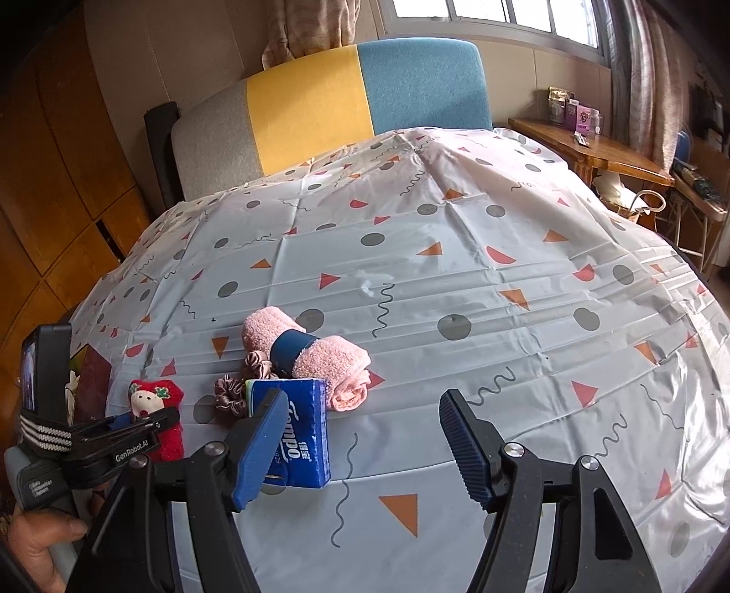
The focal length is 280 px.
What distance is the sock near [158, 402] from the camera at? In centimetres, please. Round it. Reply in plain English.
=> The depth of the sock near [158, 402] is 19 cm.
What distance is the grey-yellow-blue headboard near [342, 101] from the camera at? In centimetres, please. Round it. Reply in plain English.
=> The depth of the grey-yellow-blue headboard near [342, 101] is 65 cm.
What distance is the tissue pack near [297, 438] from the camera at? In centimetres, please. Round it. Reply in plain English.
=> The depth of the tissue pack near [297, 438] is 16 cm.
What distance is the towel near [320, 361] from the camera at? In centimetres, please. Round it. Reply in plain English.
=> The depth of the towel near [320, 361] is 20 cm.
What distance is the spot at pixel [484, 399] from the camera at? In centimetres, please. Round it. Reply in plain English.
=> The depth of the spot at pixel [484, 399] is 19 cm.
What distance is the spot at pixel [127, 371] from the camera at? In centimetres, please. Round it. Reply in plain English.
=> The depth of the spot at pixel [127, 371] is 28 cm.
